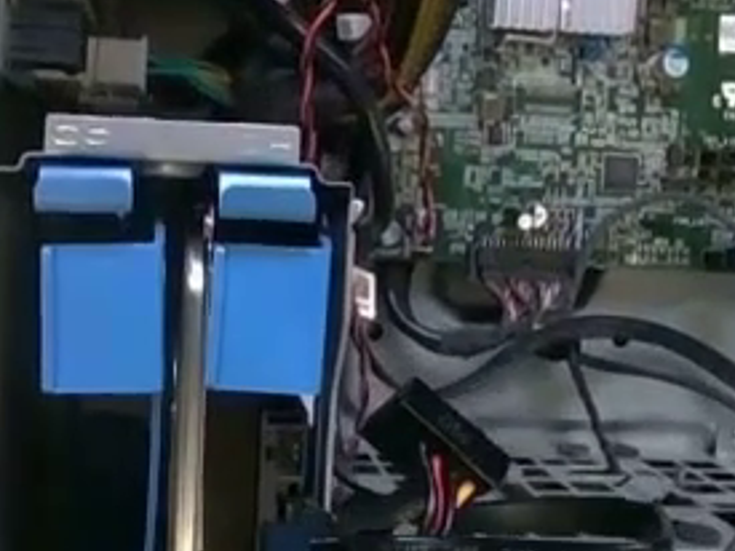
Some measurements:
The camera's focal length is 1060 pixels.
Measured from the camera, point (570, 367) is 33cm away.
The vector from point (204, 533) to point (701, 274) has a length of 22cm.
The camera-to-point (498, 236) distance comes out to 33cm.
